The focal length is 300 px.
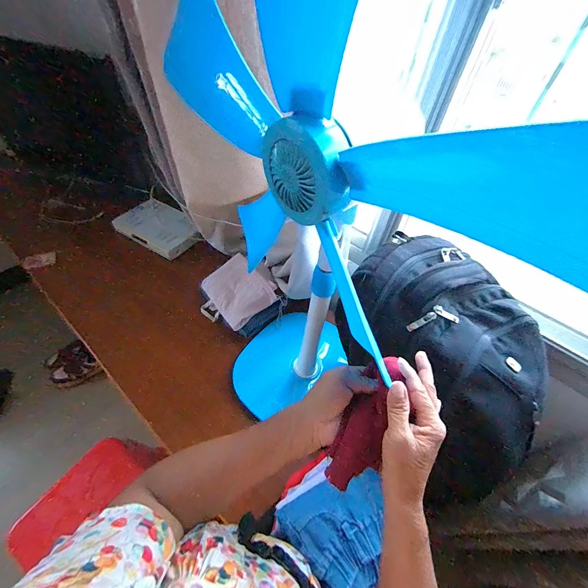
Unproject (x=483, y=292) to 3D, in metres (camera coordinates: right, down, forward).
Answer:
(0.314, -0.003, 0.490)

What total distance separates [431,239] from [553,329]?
18.39 inches

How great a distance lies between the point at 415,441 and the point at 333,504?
27.4 centimetres

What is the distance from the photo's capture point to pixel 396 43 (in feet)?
1.716

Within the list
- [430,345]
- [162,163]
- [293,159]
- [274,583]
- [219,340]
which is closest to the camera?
[293,159]

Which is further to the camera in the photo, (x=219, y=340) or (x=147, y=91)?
(x=219, y=340)

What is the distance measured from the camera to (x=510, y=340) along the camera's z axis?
459mm

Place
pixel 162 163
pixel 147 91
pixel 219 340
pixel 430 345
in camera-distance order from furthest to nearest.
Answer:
1. pixel 219 340
2. pixel 162 163
3. pixel 147 91
4. pixel 430 345

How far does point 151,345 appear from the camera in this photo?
973mm

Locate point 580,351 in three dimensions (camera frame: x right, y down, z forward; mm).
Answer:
(638, 127, 658)

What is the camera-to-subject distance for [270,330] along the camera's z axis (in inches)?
30.58

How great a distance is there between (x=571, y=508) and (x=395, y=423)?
0.561 m

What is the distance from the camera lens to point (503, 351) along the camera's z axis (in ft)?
1.482

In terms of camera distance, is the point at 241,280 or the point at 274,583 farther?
the point at 241,280

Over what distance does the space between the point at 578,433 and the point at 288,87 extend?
2.660 ft

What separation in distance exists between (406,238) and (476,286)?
0.453ft

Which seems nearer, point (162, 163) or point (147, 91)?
point (147, 91)

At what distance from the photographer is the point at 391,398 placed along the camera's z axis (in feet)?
1.000

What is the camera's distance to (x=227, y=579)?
255 millimetres

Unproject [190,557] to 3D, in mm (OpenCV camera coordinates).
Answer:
(-93, 238, 266)

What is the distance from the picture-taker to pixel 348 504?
1.555 ft

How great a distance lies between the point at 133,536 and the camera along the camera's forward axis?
0.812 ft

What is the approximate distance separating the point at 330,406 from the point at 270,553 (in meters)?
0.199
